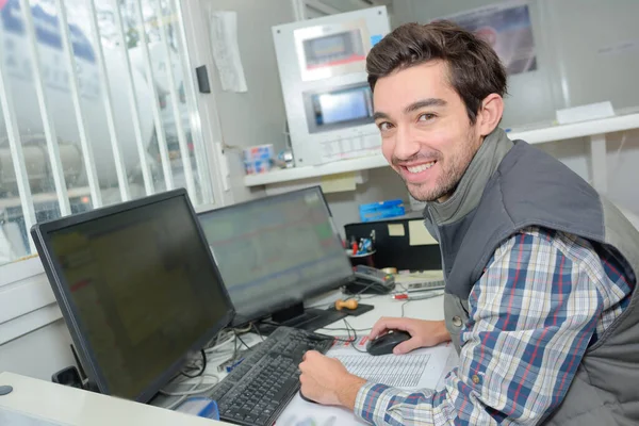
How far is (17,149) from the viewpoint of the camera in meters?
1.00

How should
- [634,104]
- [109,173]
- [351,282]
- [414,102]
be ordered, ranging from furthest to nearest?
1. [634,104]
2. [351,282]
3. [109,173]
4. [414,102]

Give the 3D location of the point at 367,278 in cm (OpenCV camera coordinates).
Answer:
(16, 22, 158)

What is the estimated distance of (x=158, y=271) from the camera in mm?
967

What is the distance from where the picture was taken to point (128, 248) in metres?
0.90

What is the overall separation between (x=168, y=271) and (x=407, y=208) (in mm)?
1197

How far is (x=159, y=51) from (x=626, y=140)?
162cm

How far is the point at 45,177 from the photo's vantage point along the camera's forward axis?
1.07 m

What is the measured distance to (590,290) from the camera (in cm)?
69

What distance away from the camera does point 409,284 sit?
1562mm

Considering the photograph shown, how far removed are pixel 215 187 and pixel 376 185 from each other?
0.72 m

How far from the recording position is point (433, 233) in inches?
43.3

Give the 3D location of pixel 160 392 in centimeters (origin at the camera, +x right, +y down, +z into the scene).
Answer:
(-34, 38, 100)

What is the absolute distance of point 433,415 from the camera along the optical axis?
29.5 inches

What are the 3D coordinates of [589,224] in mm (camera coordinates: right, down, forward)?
(394, 16, 692)

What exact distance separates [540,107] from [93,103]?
3051 mm

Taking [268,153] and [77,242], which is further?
[268,153]

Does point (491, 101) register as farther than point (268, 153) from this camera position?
No

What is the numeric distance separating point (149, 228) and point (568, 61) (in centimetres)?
325

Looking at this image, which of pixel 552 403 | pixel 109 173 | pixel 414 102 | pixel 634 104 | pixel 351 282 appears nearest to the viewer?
pixel 552 403

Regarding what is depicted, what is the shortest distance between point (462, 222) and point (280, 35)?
1.16 metres

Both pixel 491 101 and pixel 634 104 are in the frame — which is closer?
pixel 491 101

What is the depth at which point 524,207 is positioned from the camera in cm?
71
